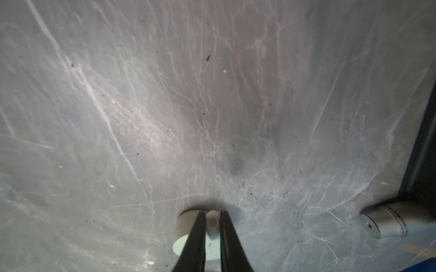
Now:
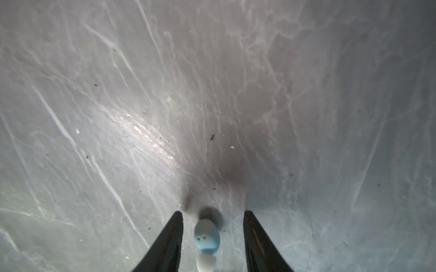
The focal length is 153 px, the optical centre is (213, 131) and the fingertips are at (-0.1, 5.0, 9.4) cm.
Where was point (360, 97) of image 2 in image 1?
[331, 36]
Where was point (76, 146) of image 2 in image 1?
[59, 50]
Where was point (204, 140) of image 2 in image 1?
[200, 60]
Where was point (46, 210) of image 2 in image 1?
[17, 129]
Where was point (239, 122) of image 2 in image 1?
[234, 45]
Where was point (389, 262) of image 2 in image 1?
[327, 186]
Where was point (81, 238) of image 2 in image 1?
[60, 164]
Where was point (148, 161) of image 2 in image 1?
[141, 77]
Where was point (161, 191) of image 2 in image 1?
[153, 113]
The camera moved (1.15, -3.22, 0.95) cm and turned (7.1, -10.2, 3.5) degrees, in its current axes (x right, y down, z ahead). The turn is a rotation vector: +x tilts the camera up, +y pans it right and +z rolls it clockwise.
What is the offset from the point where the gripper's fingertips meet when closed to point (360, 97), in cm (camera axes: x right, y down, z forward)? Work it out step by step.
In image 1: (331, 36)
Lens distortion: small
Corrected for the turn = (331, 36) rotated by (-7.1, 10.2, -3.5) degrees = (363, 39)
Parallax in y = 39 - 97 = -58 px
Pixels from centre = 39 - 131 = -92 px
Depth = (focal length * move down - pixels from centre * move ahead) / parallax = (153 * (-3.22) - (-92) * 0.95) / (-58) = (-492.66 - (-87.4)) / (-58) = -405.26 / (-58) = 7.0 cm
Right of the camera = (x - centre x) * depth / focal length = (360 - 213) * 7.0 / 153 = 6.7 cm
Down from the camera = (y - centre y) * depth / focal length = (97 - 131) * 7.0 / 153 = -1.6 cm
Offset = (right, down, depth) - fingertips = (6.7, -1.6, 7.0) - (-0.1, 5.0, 9.4) = (6.8, -6.6, -2.4) cm
Would the fingertips close on that exact spot? no
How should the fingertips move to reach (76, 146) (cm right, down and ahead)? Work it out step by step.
In image 1: (59, 50)
Lens distortion: small, but non-square pixels can throw off triangulation
Depth ~ 8.7 cm
Right of the camera = (x - centre x) * depth / focal length = (76 - 213) * 8.7 / 153 = -7.8 cm
Down from the camera = (y - centre y) * depth / focal length = (146 - 131) * 8.7 / 153 = 0.9 cm
Offset = (right, down, depth) - fingertips = (-7.8, 0.9, 8.7) - (-0.1, 5.0, 9.4) = (-7.7, -4.1, -0.7) cm
Would the fingertips close on that exact spot? no
